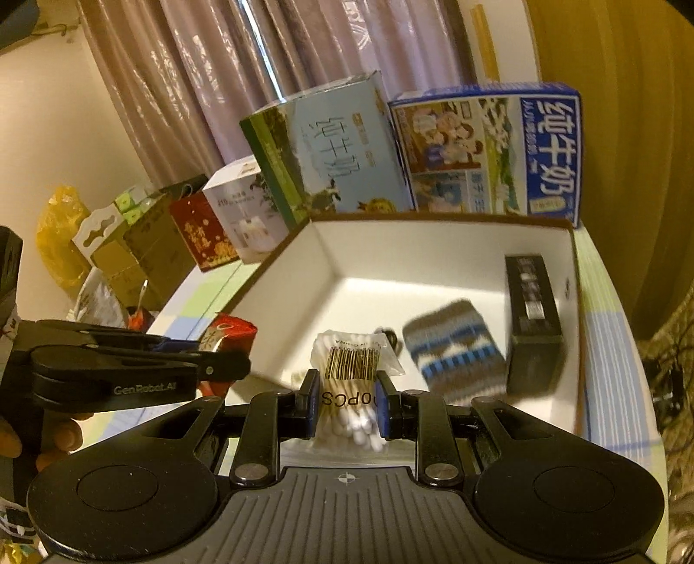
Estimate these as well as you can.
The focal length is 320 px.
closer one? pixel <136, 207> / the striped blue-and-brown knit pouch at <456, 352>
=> The striped blue-and-brown knit pouch at <456, 352>.
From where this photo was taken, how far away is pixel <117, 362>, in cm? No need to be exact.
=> 11 cm.
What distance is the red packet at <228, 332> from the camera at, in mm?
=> 207 mm.
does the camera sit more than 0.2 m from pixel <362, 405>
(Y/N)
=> N.
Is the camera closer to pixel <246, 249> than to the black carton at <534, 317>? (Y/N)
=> N.
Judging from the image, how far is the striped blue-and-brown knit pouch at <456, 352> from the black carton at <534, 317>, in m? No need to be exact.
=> 0.09 m.
